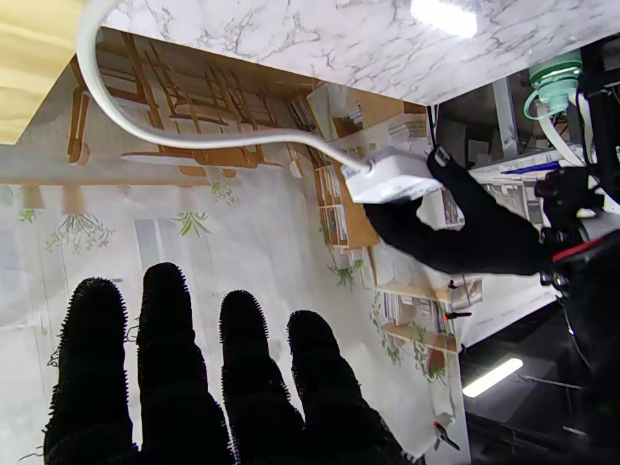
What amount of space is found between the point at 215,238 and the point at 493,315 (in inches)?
104.96

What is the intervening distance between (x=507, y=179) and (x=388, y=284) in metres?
2.24

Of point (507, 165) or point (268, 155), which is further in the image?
point (507, 165)

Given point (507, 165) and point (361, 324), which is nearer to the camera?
point (361, 324)

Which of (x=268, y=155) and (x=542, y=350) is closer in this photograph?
(x=268, y=155)

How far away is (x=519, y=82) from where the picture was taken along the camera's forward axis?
2.31 meters

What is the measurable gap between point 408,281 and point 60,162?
113.1cm

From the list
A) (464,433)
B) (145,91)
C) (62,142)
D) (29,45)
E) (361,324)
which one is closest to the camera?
(29,45)

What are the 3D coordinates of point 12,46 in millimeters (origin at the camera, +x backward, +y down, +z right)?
(-164, -96, -153)

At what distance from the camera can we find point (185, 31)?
0.46 metres

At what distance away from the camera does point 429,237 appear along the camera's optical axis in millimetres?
340

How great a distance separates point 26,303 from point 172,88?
1.746ft

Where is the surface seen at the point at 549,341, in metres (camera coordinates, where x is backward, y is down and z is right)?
(-5.515, 1.588, 3.463)

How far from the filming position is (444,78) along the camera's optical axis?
77.3 centimetres

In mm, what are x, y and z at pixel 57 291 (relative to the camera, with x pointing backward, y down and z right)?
(-498, 91, -387)

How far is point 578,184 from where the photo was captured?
0.35 meters

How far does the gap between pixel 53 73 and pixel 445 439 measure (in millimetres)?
1521

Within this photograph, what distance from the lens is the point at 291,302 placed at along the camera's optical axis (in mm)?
833

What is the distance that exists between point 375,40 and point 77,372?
2.035 ft

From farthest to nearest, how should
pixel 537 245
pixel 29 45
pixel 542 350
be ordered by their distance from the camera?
pixel 542 350 → pixel 537 245 → pixel 29 45

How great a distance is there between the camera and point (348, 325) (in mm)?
1016

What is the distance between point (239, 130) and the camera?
0.86 meters

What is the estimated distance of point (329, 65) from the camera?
2.072 feet
